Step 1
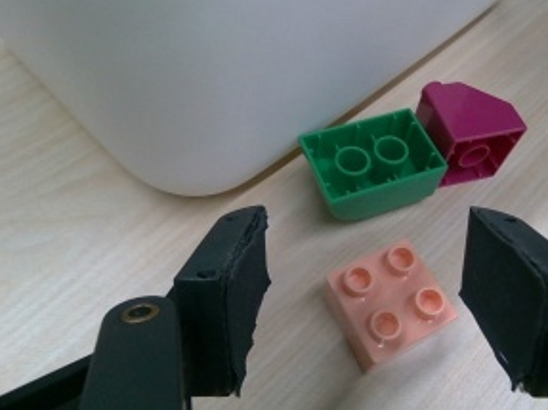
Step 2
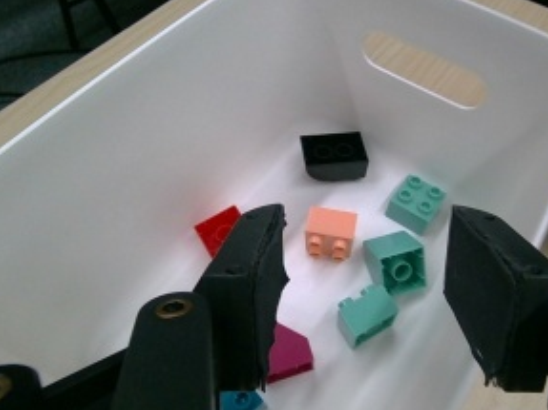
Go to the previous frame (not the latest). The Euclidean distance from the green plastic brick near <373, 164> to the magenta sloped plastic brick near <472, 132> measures 4 centimeters.
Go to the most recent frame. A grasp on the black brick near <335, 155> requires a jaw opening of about 5 centimeters.
